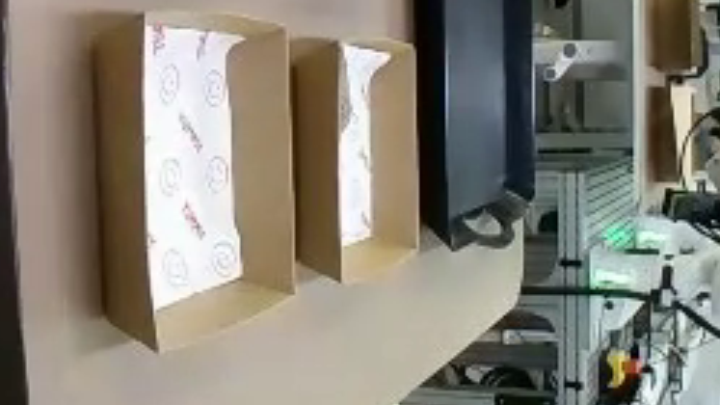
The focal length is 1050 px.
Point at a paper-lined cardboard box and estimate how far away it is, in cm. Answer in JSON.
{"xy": [140, 105], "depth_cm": 41.8}
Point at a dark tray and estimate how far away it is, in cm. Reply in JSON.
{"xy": [475, 33], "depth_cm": 92.1}
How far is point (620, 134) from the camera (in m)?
2.462
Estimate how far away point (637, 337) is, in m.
2.578
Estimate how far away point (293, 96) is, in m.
0.604
